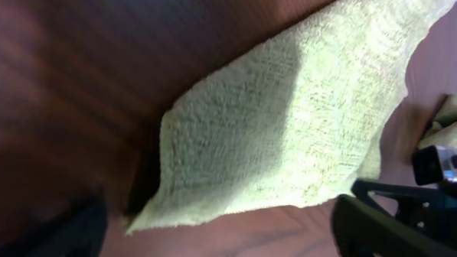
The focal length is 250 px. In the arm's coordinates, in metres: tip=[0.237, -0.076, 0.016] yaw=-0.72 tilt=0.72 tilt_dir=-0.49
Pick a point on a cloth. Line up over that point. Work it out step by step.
Cloth: at (272, 128)
Spot straight below the gripper: (193, 194)
Gap right in the picture ≈ 0.053 m
Gap up in the picture ≈ 0.017 m
Picture right, in the arm's axes = (cos(yaw), sin(yaw)) = (cos(-0.72), sin(-0.72)) = (0.752, -0.659)
Picture up, in the arm's axes = (-sin(yaw), cos(yaw)) = (0.659, 0.752)
Move = gap right × picture right + gap up × picture up = 0.053 × (0.752, -0.659) + 0.017 × (0.659, 0.752) = (0.051, -0.022) m
Goal = tip + move = (0.237, -0.076) + (0.051, -0.022) = (0.288, -0.098) m
Length of the move = √(0.051² + (-0.022)²) = 0.056 m
Already lined up (within 0.02 m)? 0.056 ≥ 0.02, so no
